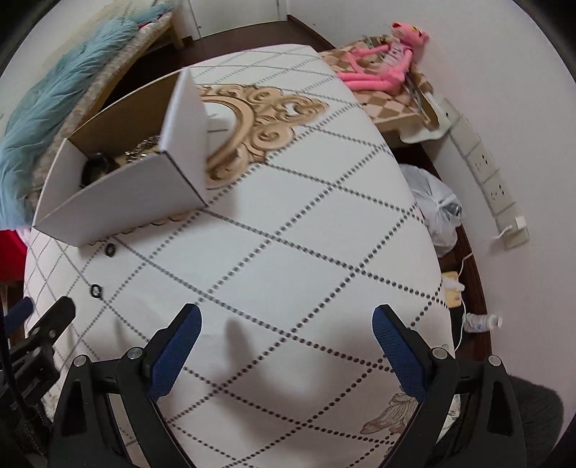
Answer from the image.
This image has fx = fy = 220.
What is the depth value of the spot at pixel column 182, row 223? 164 millimeters
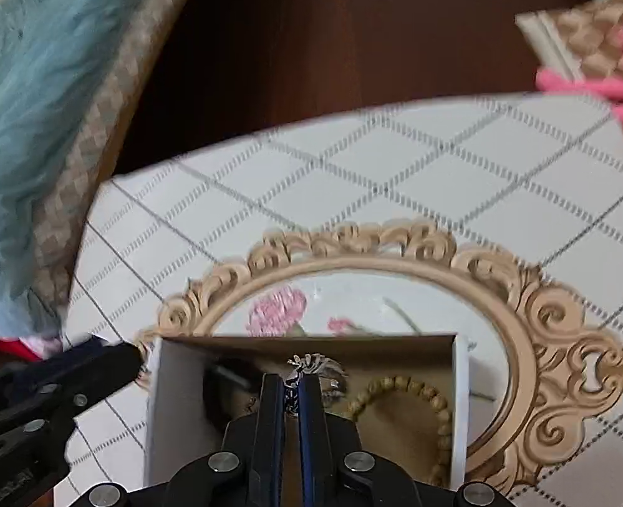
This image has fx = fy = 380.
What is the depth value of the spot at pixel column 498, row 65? 794 millimeters
